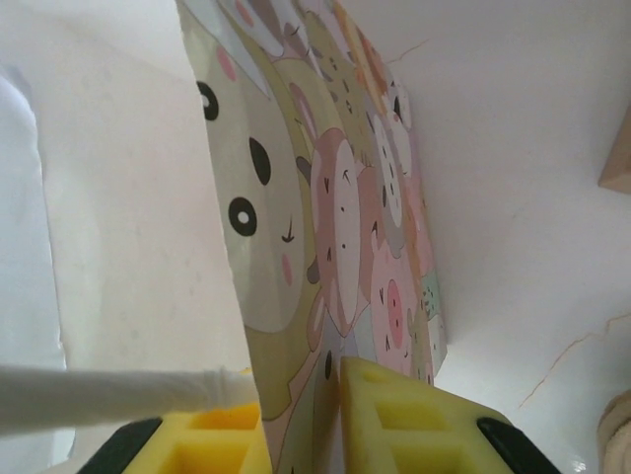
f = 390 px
What is the distance between the camera and the spot at (602, 348)? Give it in metres. No need to be exact. Return JSON. -> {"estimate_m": 0.26}
Is the spot at (297, 457) farther from the camera than the spot at (425, 124), or is it the other way around? Return JSON. -> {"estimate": "spot at (425, 124)"}
From where the camera is, is the spot at (309, 413) the more distant one compared to the spot at (495, 126)? Return JSON. -> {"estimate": false}
Please determine how far apart the spot at (425, 124) and the spot at (602, 348) are. Give it in metres. No need to be exact. Return JSON. -> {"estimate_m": 0.20}
How far off is the spot at (537, 66) from the spot at (309, 413)? Give it in metres. No need to be exact. Return JSON. -> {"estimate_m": 0.30}
Of the spot at (537, 66) and the spot at (298, 413), is the latter farther from the camera? Return JSON. -> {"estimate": false}
